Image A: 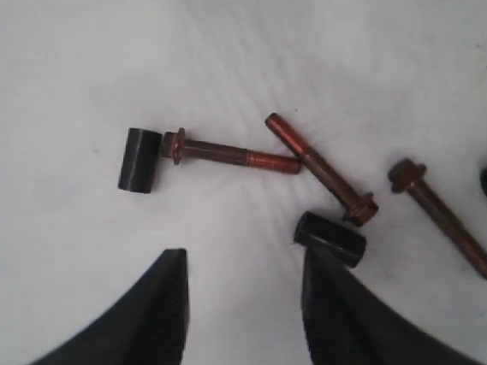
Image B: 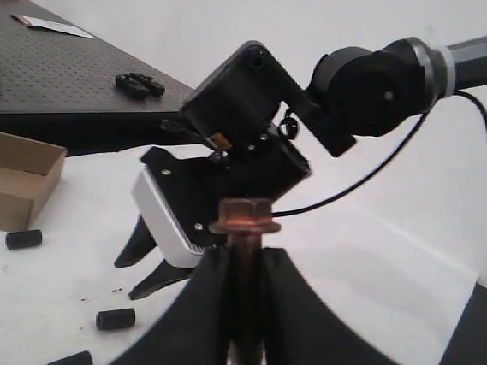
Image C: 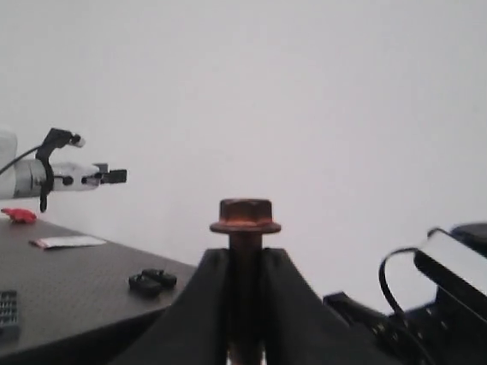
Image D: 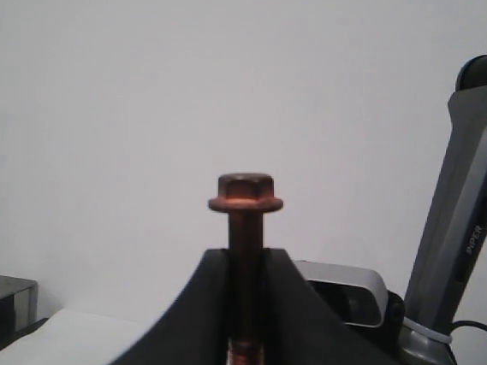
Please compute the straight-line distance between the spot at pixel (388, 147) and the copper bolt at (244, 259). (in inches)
About 24.4 inches

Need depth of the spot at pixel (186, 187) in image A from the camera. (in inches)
About 9.1 inches

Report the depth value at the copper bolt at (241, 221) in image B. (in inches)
About 4.4 inches

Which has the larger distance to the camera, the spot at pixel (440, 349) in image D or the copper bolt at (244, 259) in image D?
The spot at pixel (440, 349) in image D

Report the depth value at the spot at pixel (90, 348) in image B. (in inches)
About 14.7 inches

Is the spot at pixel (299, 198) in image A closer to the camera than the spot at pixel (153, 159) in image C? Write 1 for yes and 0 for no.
1

